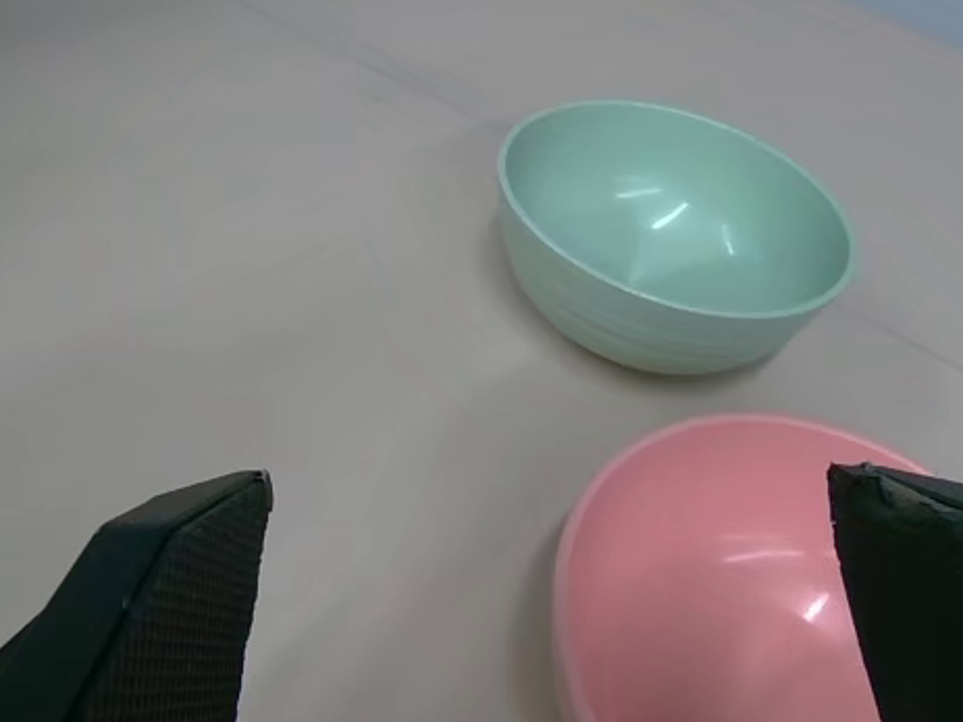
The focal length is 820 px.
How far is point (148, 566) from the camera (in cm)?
7.1
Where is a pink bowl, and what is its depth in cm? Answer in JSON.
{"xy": [718, 693], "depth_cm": 21.9}
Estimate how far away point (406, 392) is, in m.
0.283
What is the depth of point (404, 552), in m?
0.239
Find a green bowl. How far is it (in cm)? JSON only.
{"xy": [670, 242], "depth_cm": 34.4}
